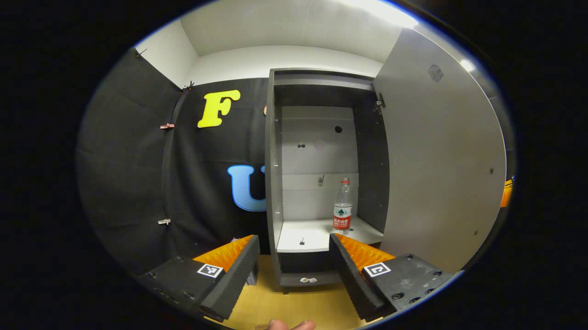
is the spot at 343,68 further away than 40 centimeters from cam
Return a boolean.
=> True
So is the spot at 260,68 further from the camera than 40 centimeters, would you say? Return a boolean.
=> True
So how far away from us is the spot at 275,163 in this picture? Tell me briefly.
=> About 44.1 centimeters from the camera.
